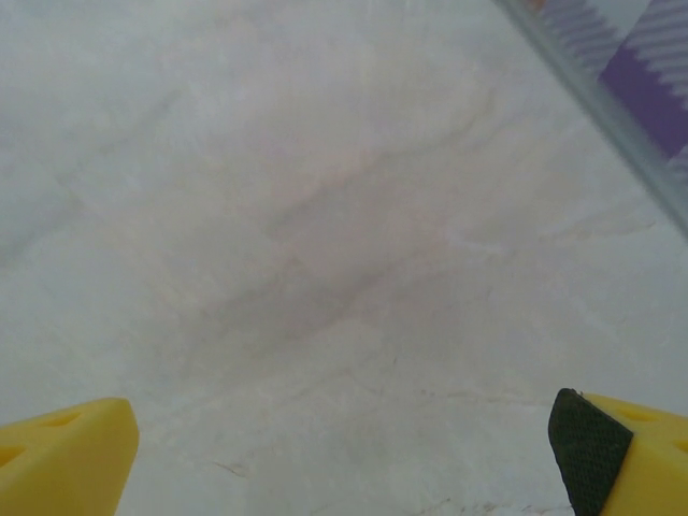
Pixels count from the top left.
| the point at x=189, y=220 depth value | 9.5 in |
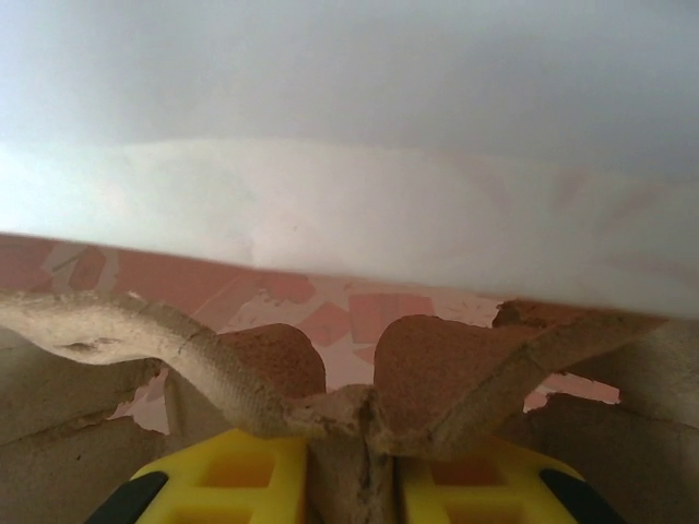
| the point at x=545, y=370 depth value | 2.4 in |
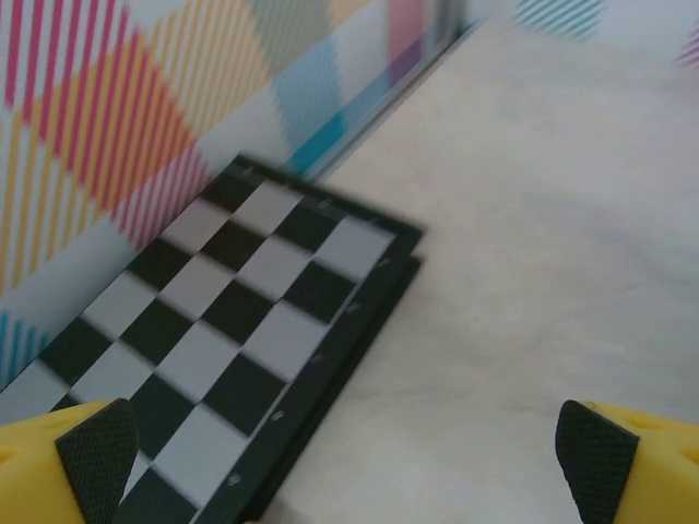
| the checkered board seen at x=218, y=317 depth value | 11.2 in |
